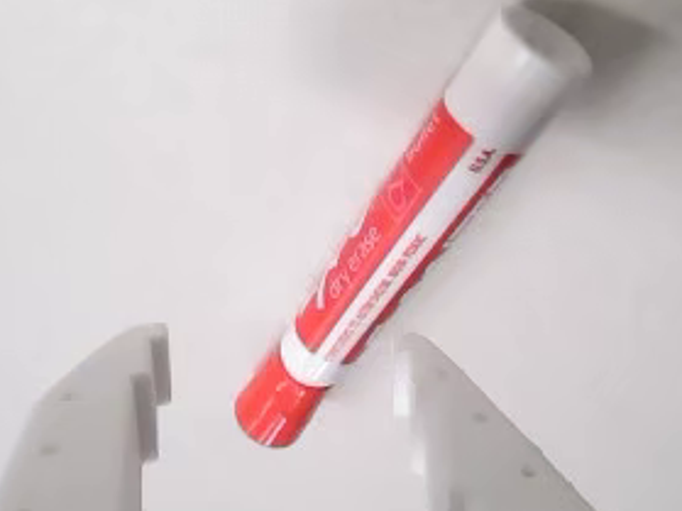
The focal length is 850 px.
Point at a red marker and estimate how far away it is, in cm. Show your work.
Position in the image: (409, 226)
Edges: (370, 204), (437, 257)
Span in the image = √((437 − 370)² + (257 − 204)²) = 85 px
Physical span ≈ 1.7 cm
Distance from the camera = focal length × physical span ÷ span in the image = 850 × 1.7 ÷ 85 = 17.0 cm
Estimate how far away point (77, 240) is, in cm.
20.0
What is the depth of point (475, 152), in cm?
14.7
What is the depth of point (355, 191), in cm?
18.2
